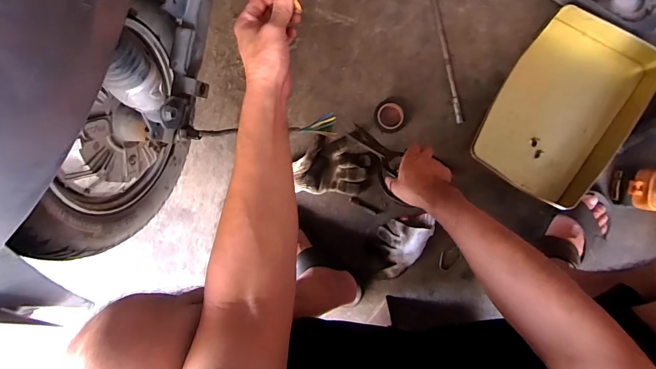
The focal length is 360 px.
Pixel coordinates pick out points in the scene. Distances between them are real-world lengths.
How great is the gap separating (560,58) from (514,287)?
49.2 cm

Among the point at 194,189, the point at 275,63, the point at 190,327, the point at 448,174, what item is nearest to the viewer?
the point at 190,327

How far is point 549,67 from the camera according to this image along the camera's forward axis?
2.143 ft

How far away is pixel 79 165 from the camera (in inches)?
17.02

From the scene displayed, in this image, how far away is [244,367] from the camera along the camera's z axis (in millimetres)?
307

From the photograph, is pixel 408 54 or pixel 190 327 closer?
pixel 190 327

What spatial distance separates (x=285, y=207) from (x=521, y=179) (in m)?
0.507

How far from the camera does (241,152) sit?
0.387m

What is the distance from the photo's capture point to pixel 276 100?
40.2cm

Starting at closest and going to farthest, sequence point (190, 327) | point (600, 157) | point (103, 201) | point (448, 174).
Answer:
point (190, 327), point (103, 201), point (448, 174), point (600, 157)

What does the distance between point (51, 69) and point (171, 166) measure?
0.297 meters

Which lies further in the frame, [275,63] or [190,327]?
[275,63]

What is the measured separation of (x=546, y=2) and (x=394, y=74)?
30.2cm

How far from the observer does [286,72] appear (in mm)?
409

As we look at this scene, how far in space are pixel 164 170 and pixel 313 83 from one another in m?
0.324

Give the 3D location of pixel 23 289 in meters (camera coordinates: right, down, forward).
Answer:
(-0.294, 0.102, 0.343)

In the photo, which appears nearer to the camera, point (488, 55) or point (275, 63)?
point (275, 63)

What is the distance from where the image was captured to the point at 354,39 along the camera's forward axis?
0.698 m

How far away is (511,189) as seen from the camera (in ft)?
2.246

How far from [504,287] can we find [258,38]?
385mm

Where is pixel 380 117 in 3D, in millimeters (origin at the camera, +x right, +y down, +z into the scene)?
(101, -130, 685)

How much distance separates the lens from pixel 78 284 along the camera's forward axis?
652mm

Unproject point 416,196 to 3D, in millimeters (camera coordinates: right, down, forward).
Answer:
(127, 18, 514)
